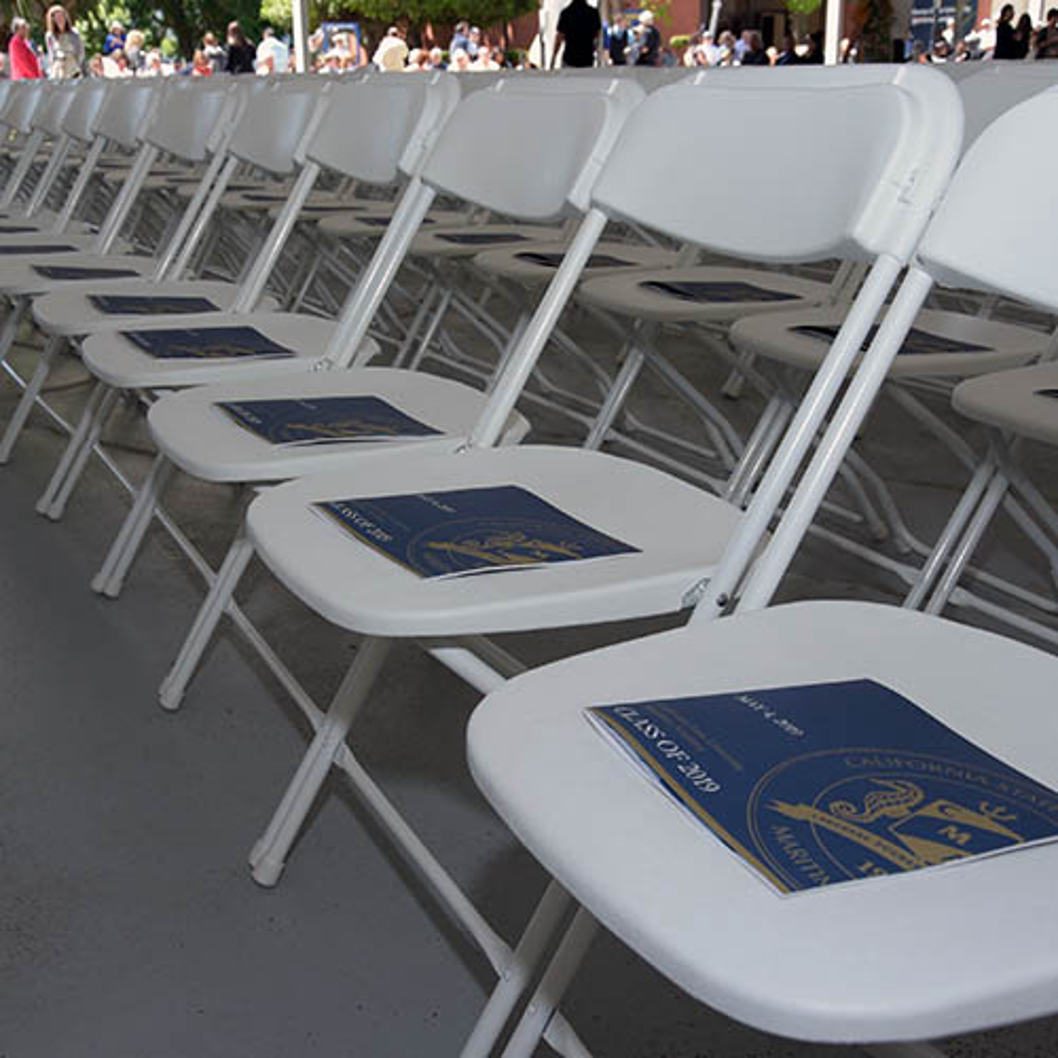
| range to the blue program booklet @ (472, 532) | 1.6 meters |
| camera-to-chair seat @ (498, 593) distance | 1.4 meters |
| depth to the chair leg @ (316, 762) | 1.8 meters |
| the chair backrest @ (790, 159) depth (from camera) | 1.7 meters |
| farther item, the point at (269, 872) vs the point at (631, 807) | The point at (269, 872) |
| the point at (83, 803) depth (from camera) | 1.9 meters |
